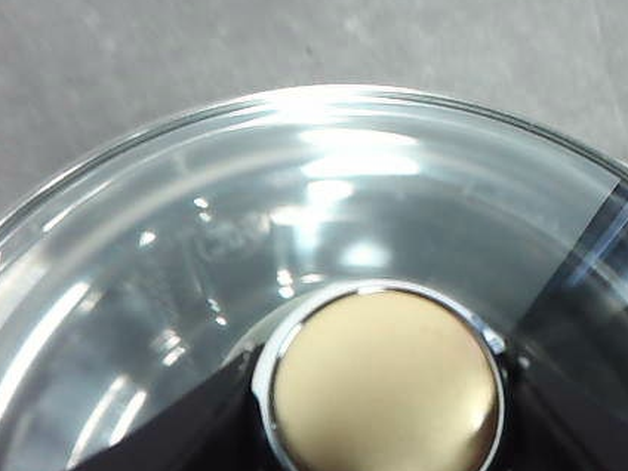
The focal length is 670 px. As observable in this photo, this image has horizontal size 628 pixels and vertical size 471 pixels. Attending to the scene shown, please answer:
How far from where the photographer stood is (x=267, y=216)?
19.6cm

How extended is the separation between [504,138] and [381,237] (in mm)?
46

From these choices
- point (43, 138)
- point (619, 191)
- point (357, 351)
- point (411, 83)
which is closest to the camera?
point (357, 351)

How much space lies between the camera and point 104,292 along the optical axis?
0.187 m

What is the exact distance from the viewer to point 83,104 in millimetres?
416

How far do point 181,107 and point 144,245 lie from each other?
243 mm

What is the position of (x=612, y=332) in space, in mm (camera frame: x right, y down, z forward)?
(81, 26, 176)

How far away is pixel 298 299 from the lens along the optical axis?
19.0cm

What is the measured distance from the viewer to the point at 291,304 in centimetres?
19.1

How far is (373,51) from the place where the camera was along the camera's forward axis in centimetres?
44.9

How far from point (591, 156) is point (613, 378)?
62mm

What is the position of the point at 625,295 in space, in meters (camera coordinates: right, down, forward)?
(0.084, 0.016, 0.175)

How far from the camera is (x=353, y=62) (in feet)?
1.451

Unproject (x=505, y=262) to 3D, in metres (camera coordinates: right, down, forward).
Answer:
(0.056, 0.008, 0.192)

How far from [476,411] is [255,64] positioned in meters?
0.369

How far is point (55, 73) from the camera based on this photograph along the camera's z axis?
429 mm

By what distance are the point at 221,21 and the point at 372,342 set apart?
1.284 ft

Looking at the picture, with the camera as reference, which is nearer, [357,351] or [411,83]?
[357,351]

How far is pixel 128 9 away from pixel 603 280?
0.380 m

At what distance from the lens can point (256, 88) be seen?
0.427 meters

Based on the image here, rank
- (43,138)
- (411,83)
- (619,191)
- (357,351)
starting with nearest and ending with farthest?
(357,351) < (619,191) < (43,138) < (411,83)

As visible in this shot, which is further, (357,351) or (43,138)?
(43,138)

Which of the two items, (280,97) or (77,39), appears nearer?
(280,97)
